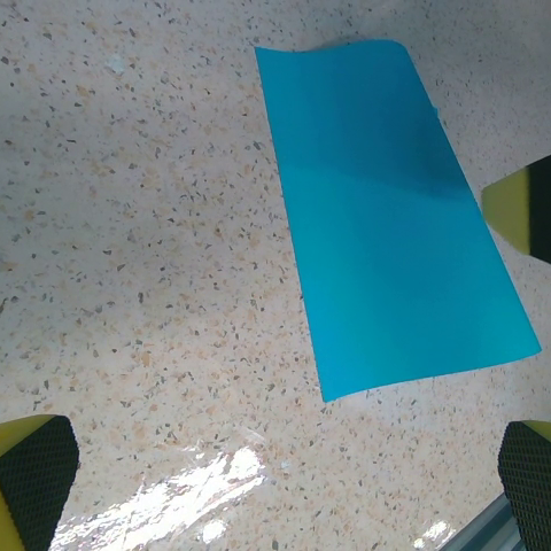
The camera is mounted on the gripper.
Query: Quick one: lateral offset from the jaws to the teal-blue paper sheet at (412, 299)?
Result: Right: 7.8 centimetres.
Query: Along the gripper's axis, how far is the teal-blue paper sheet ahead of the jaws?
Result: 17.7 centimetres.
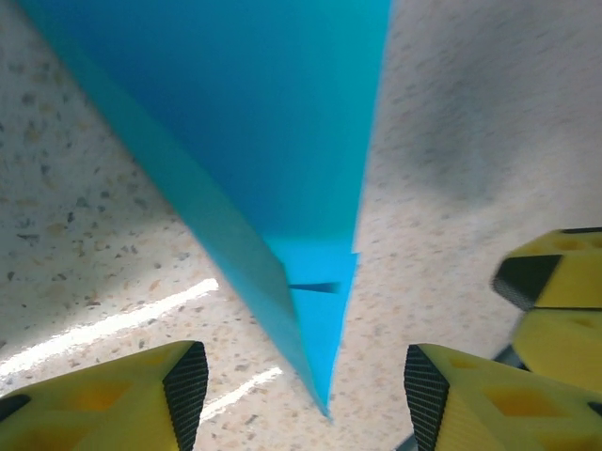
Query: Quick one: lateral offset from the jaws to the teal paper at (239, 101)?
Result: Left: 2.3 centimetres.
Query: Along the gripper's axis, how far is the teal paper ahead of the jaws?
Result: 5.8 centimetres.
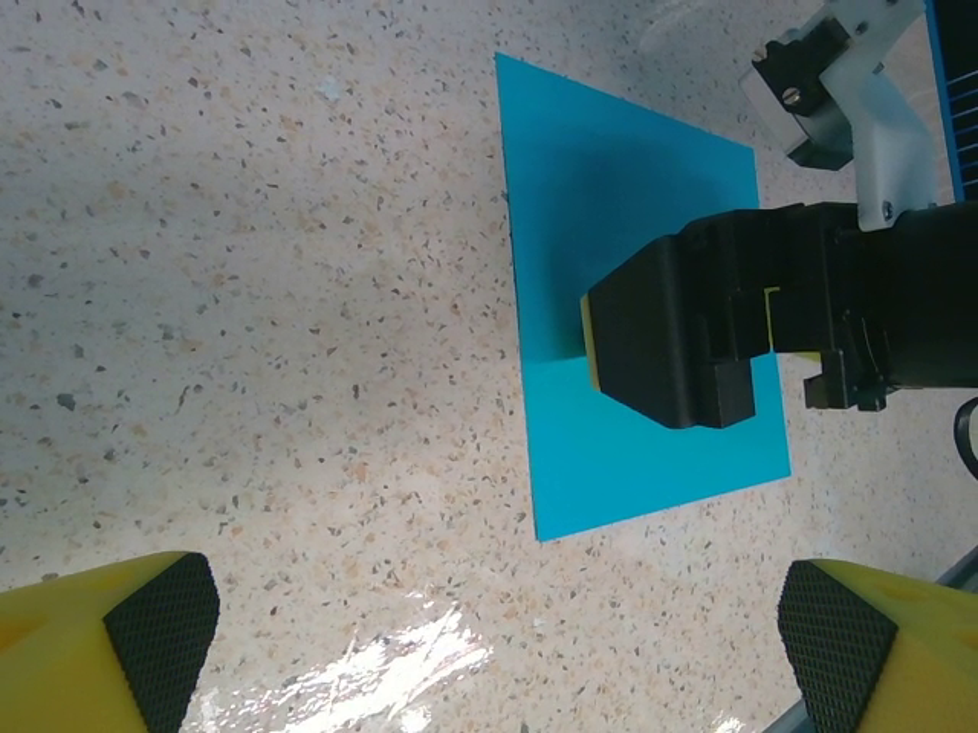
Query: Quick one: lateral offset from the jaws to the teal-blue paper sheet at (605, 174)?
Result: Right: 4.7 centimetres.
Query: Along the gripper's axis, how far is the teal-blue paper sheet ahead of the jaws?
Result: 20.9 centimetres.
